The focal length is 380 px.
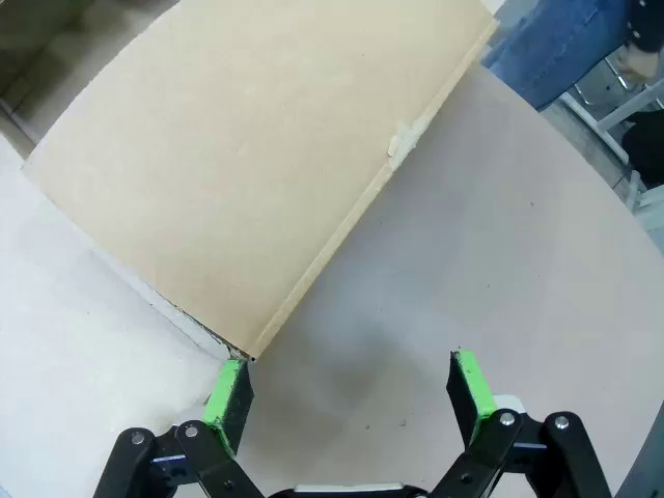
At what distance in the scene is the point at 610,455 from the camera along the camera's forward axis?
0.260 metres

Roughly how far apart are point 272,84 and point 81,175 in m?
0.080

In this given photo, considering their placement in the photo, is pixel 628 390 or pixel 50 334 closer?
pixel 50 334

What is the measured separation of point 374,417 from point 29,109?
38.6cm

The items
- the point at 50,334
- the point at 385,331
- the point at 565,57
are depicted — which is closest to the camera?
the point at 50,334

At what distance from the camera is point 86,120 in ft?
0.360

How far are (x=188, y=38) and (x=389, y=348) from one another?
0.714 feet

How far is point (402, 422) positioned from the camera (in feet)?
0.801

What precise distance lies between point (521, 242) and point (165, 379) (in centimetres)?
26.6

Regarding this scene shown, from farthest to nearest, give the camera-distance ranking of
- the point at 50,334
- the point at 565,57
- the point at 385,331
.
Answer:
the point at 565,57 → the point at 385,331 → the point at 50,334

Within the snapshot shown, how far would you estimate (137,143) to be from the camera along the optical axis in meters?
0.117

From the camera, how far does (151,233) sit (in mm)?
119

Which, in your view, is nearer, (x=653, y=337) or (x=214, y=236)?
(x=214, y=236)

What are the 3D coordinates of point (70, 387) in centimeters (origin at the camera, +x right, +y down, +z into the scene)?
(-10.9, 5.4, 12.2)

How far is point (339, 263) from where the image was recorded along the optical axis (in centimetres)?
25.4

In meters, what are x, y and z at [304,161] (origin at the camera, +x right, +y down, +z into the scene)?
(-0.011, -0.037, 0.140)

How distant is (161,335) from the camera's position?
0.136 meters

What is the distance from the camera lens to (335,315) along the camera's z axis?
0.249 metres

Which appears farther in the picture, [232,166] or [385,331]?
[385,331]

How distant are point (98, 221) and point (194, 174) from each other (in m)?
0.039

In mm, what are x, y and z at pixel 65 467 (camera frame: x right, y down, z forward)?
(-112, 88, 111)

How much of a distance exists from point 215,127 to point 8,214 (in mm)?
118

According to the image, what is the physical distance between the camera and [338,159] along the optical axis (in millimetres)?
146
